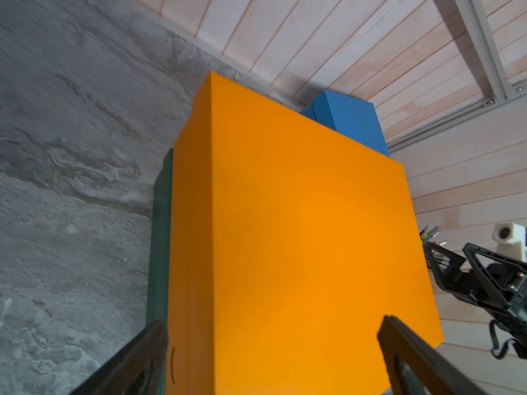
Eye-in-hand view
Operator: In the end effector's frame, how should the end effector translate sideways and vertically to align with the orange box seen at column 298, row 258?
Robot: 0.019 m right, then 0.032 m down
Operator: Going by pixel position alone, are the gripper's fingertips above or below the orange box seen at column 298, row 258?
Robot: Below
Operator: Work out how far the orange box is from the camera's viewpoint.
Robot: Around 0.180 m
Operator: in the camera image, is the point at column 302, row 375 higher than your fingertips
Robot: No
